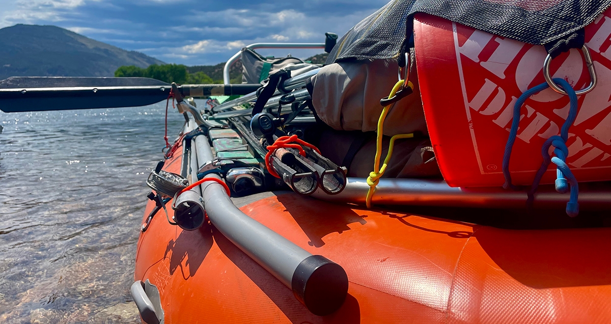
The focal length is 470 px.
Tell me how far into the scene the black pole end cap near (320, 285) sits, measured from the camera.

approx. 18.0 inches

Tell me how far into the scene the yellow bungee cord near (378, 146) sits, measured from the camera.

approx. 23.0 inches

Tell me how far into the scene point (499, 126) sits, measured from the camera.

approx. 18.0 inches

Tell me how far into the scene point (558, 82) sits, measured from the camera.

approx. 16.7 inches

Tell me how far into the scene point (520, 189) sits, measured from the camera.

approx. 20.2 inches

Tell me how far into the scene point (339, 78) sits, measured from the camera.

approx. 26.0 inches

